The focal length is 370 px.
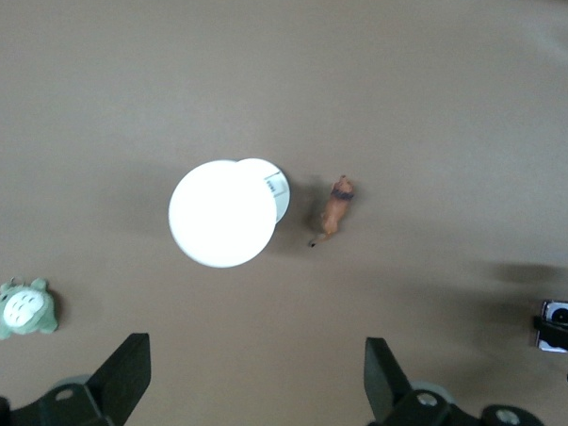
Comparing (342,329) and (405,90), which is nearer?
(405,90)

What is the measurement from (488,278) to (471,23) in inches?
16.40

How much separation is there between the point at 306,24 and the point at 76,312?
0.644m

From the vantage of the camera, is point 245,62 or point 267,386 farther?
point 267,386

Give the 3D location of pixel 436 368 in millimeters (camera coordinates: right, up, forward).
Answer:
(273, -279, 646)

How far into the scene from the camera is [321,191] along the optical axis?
61.6cm

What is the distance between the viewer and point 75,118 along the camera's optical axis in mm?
619

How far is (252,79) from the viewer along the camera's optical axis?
599 mm

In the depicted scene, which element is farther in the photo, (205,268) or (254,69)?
(205,268)

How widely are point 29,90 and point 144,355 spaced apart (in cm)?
65.9

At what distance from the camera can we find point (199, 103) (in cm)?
60.7

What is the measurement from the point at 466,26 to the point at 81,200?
27.56 inches

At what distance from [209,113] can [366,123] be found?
0.260 meters

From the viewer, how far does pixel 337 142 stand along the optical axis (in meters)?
0.605

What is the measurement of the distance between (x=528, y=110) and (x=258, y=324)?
22.57 inches

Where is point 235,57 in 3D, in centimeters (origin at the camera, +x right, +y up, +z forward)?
(-8.0, 25.2, 59.6)

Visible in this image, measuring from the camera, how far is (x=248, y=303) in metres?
0.646

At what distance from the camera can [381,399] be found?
0.124m

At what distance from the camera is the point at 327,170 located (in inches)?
24.07

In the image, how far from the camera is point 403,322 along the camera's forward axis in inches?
25.12

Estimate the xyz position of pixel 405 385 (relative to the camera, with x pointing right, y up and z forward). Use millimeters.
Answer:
(39, -55, 116)
